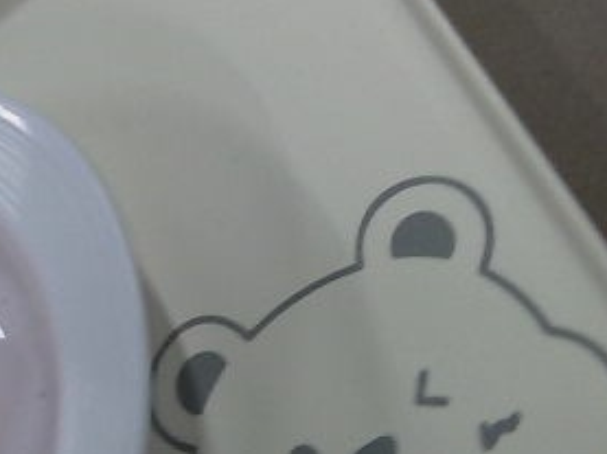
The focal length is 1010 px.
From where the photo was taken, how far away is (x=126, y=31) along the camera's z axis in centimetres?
31.7

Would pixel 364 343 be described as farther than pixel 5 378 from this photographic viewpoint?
No

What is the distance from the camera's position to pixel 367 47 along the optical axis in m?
0.29

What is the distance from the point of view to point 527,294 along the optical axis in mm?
248

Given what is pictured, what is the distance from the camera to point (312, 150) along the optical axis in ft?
0.92

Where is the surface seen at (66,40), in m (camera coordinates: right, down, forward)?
(-0.077, -0.061, 0.325)

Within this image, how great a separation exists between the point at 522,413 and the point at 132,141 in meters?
0.14

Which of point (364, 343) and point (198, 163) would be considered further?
point (198, 163)

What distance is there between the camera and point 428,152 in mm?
269

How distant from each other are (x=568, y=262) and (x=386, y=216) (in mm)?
47

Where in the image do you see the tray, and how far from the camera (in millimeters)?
(281, 23), 298 millimeters

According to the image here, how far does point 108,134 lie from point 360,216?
0.09 meters

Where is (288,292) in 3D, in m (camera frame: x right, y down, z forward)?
(-0.004, 0.017, 0.270)

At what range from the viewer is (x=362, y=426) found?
252 millimetres

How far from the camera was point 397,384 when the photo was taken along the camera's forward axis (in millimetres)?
253

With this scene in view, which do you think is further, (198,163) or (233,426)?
(198,163)

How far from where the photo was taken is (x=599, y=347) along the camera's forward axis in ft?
0.79

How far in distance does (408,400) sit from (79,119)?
0.448 ft

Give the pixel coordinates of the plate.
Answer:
(64, 286)
